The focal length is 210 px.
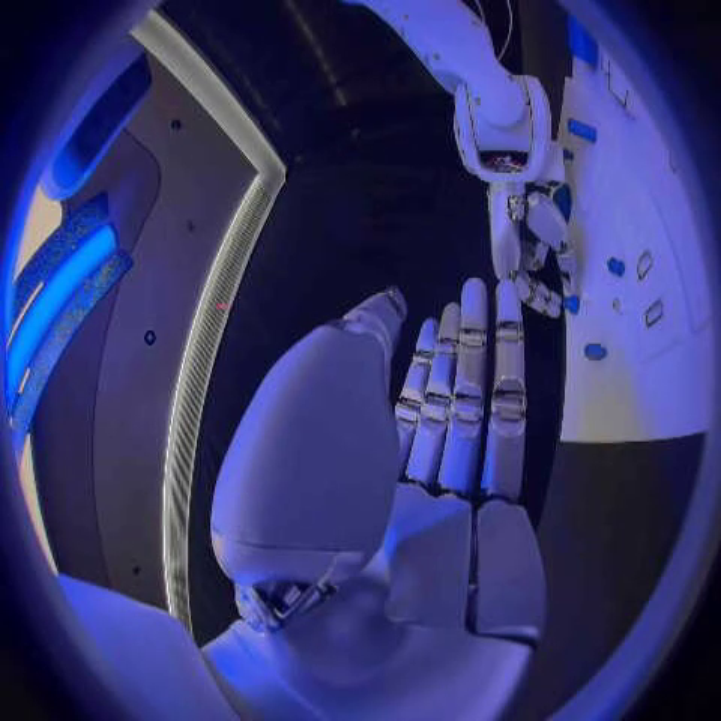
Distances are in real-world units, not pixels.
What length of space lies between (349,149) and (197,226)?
1.187 m

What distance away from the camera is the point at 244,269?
4.160 feet

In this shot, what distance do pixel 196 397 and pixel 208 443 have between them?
26.0 cm

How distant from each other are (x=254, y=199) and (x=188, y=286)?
31.82 inches

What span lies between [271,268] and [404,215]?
82.2 centimetres

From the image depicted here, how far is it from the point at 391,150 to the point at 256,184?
1191 mm

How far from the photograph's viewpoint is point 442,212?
793 millimetres

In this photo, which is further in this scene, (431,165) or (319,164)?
(319,164)

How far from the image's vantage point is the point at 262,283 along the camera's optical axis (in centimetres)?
112.3

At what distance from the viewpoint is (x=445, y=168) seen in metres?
0.843

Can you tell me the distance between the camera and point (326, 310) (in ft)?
2.899

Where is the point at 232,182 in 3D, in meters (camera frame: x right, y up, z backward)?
(-1.065, 1.141, -1.168)

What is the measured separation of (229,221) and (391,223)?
1.294 metres

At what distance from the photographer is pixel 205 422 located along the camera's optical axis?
1039 millimetres

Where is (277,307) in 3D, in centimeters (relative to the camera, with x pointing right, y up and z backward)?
(-47.1, 22.8, -101.1)

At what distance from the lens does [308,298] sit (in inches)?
37.14

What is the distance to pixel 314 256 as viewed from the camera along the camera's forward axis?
39.55 inches

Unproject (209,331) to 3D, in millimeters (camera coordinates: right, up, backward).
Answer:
(-1045, 157, -1119)

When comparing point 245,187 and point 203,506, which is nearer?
point 203,506

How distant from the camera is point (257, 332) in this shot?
3.355ft
